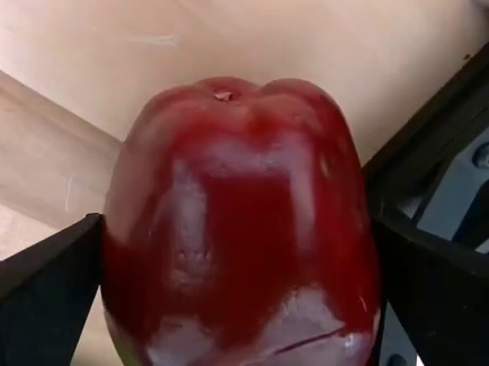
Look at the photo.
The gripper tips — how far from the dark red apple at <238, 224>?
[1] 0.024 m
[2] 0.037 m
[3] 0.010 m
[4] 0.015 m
2
